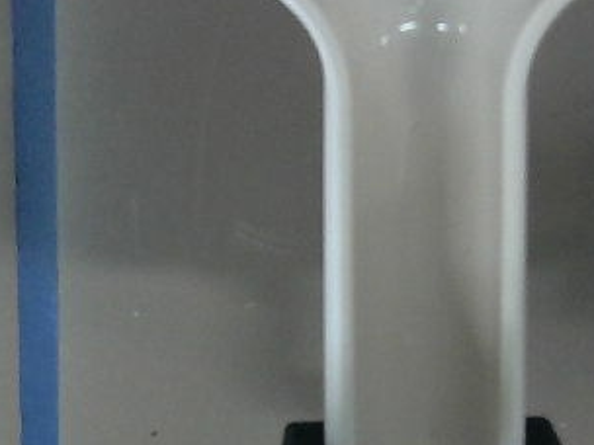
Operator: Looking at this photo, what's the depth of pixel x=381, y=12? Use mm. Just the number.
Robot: 154
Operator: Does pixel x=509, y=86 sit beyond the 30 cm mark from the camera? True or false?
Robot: false
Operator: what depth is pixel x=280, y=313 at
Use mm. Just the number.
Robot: 221
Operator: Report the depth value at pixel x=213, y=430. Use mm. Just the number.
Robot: 231
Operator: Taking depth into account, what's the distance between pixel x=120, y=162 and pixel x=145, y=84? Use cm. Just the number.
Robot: 1.9
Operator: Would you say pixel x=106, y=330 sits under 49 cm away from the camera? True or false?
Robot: true
